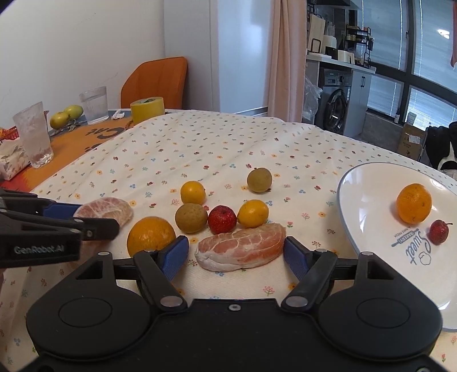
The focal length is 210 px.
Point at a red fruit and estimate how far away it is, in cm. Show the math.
Location: (221, 219)
Endpoints: (207, 221), (236, 216)
Size in pixels = √((236 − 207)² + (221 − 216)²) = 29 px
True size ≈ 2.4 cm
Distance = focal length × true size ÷ size in pixels = 210 × 2.4 ÷ 29 = 17.4 cm
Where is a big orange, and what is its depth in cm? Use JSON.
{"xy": [153, 233], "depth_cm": 13.5}
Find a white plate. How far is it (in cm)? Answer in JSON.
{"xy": [368, 190], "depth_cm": 19.1}
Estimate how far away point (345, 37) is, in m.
1.813
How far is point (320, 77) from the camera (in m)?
1.272
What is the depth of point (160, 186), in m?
0.230
